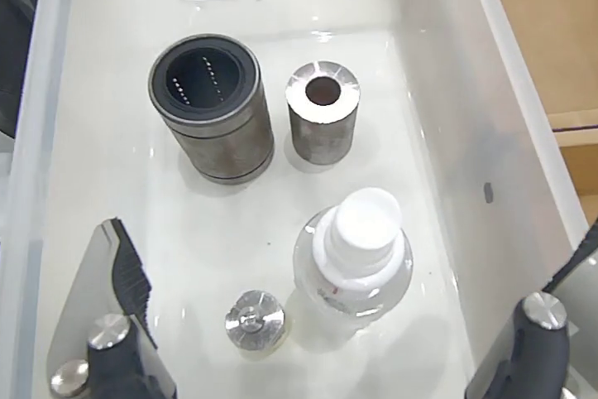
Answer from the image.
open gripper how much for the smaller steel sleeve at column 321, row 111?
Probably around 3.5 cm.
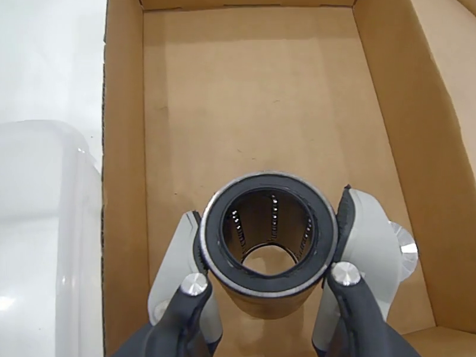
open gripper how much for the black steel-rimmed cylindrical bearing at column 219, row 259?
Probably around 4.9 cm.
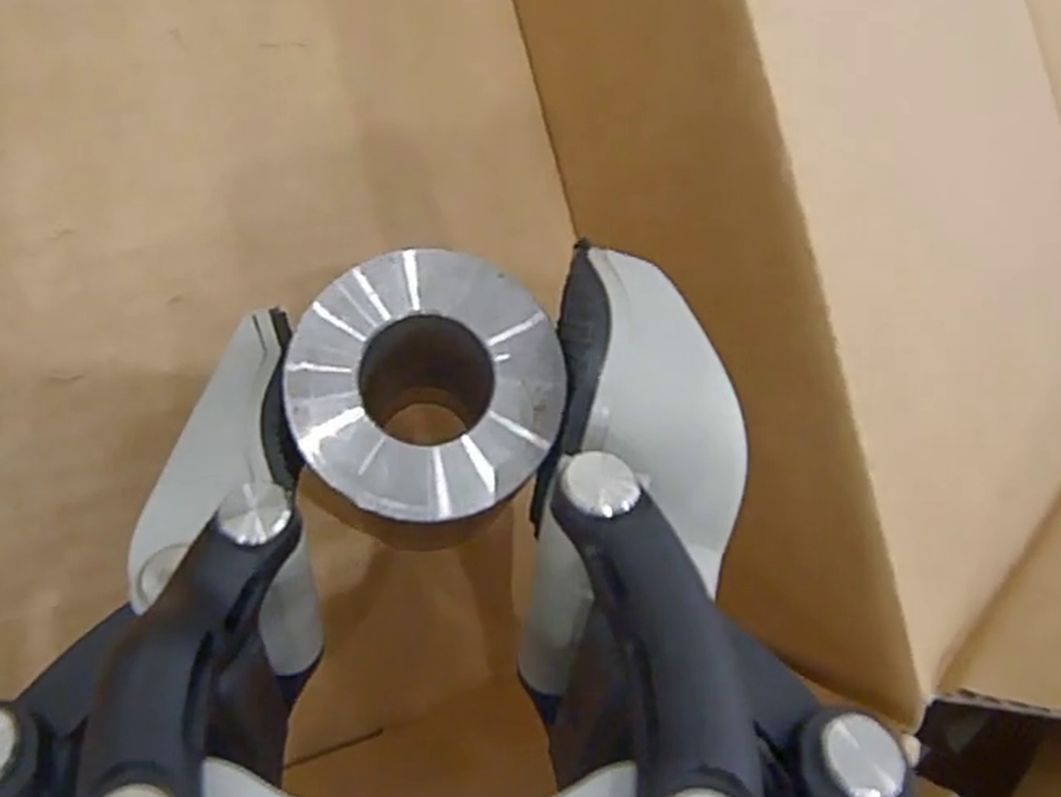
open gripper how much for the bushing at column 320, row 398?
Probably around 4.1 cm.
